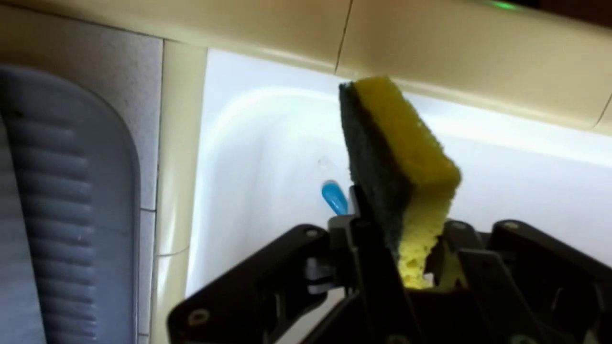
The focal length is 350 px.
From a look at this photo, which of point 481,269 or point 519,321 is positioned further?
point 481,269

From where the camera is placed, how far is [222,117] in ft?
0.78

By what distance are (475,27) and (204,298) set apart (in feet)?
0.60

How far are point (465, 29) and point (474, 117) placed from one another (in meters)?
0.07

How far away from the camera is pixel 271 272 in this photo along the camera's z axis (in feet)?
0.33

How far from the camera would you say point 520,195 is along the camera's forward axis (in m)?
0.40

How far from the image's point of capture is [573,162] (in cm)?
25.5

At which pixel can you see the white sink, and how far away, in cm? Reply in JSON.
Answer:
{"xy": [267, 181], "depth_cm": 40.2}

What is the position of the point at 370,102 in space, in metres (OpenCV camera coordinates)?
(0.021, -0.025, 0.121)

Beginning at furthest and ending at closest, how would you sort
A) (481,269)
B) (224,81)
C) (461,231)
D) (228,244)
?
(228,244) → (224,81) → (461,231) → (481,269)

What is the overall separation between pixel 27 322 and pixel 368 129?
0.661 ft

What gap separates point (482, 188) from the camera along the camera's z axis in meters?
0.39

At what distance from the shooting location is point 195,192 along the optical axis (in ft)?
0.81

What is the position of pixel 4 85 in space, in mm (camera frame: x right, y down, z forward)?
(-136, -39, 157)

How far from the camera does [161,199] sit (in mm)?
230

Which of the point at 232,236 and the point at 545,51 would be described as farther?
the point at 232,236

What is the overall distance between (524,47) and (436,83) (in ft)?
0.16

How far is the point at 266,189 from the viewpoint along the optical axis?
1.329 ft
